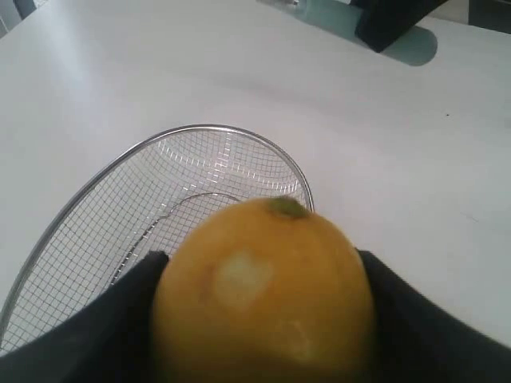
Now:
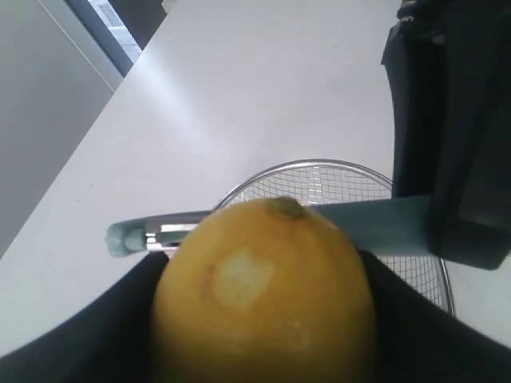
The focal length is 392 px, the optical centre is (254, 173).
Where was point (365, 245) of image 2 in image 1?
moved
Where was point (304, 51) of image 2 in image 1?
[229, 37]
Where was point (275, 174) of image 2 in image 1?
[192, 131]
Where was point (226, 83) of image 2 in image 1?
[150, 44]
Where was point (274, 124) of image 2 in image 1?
[192, 93]
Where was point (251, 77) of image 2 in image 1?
[176, 46]
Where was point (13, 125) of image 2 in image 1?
out of view
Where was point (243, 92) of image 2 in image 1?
[166, 57]
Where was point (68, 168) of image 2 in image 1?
out of view
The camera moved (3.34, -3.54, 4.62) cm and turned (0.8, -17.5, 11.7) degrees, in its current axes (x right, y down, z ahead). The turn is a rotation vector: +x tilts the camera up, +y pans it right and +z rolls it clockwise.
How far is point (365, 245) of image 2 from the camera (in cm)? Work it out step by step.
Same point in image 1: it moved, so can't triangulate
Depth by eye: about 12.0 cm
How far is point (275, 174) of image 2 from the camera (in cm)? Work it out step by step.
Same point in image 1: (192, 131)
Lens distortion: small
With the camera's turn undone = (192, 131) rotated by (-0.8, 17.5, -11.7) degrees = (305, 138)
Disparity in y = 138 - 174 = -36 px
Pixels from centre = 138 - 173 = -35 px
Depth = (focal length * move down - pixels from centre * move ahead) / disparity = (392 * (-3.54) - (-35) * 4.62) / (-36) = (-1387.68 - (-161.7)) / (-36) = -1225.98 / (-36) = 34.1 cm
